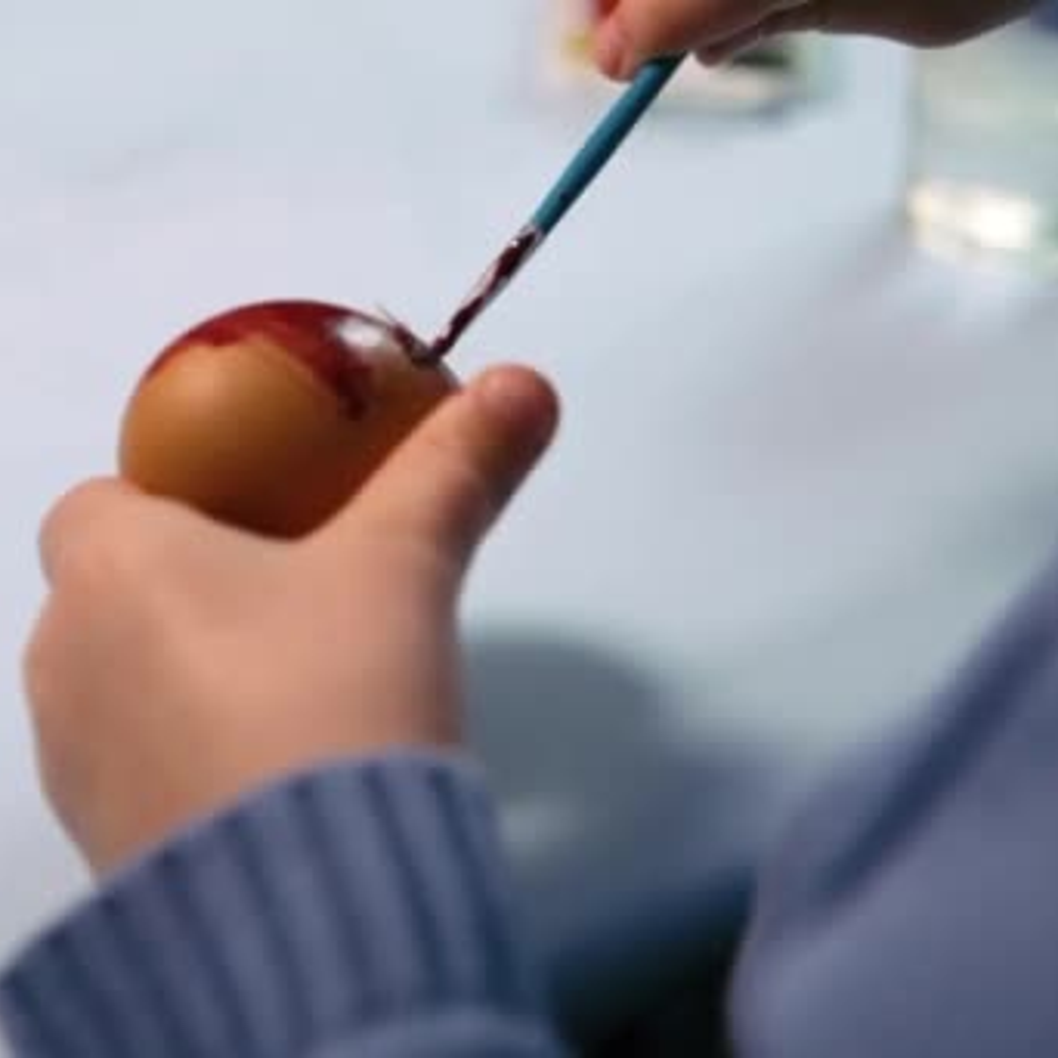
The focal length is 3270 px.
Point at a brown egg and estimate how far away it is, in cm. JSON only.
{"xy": [276, 412], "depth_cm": 49.9}
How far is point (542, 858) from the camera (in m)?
0.51
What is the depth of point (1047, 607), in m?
0.48
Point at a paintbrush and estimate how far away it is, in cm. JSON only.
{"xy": [558, 202], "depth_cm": 53.9}
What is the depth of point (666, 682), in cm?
54.7
